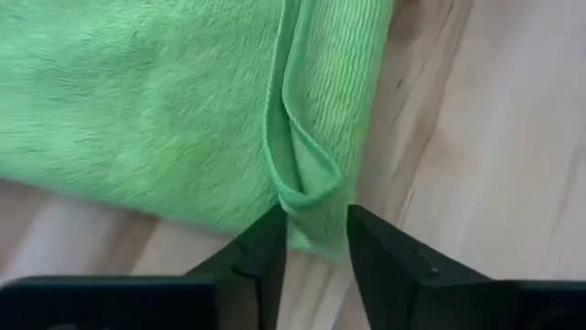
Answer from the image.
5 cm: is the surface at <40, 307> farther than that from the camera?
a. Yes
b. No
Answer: b. No
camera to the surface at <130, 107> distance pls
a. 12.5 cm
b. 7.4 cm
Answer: a. 12.5 cm
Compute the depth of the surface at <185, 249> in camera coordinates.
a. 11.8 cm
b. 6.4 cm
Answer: a. 11.8 cm
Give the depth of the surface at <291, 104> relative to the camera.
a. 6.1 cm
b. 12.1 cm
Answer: b. 12.1 cm
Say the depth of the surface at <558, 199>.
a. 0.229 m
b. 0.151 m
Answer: b. 0.151 m
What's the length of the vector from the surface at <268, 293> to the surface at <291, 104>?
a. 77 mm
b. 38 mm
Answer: a. 77 mm
